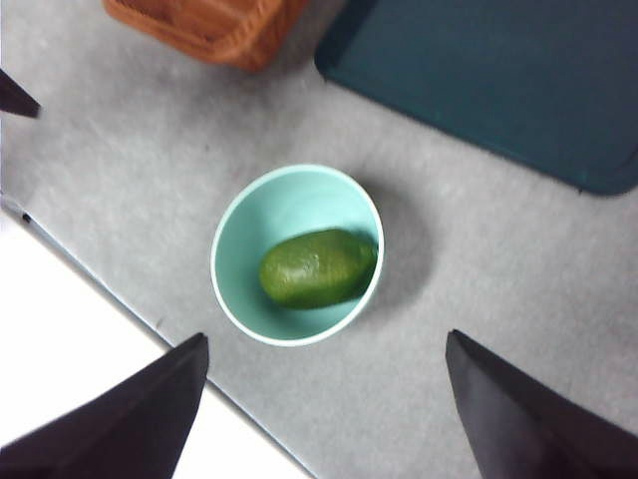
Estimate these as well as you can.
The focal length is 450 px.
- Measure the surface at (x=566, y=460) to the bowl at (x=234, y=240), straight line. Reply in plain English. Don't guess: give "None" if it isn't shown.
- As the crow flies, the surface at (x=566, y=460) to the bowl at (x=234, y=240) is 273 mm.
